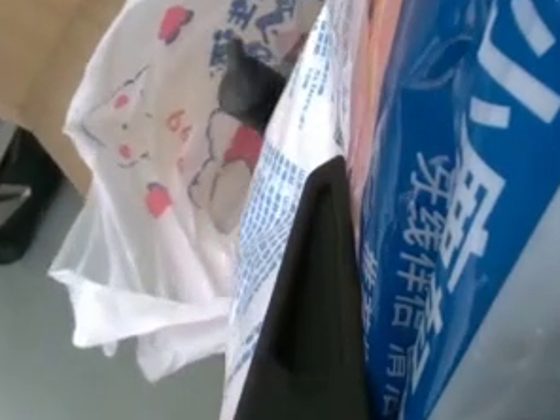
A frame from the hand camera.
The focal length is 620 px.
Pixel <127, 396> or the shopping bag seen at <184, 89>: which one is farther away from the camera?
pixel <127, 396>
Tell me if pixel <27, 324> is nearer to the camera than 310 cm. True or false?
True
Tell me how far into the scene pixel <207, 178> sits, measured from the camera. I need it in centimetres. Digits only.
43.7
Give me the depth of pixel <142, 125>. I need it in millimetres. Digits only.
429
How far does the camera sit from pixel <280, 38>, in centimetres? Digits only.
45.3
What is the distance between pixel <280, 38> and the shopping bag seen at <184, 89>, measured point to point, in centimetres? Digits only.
8.1
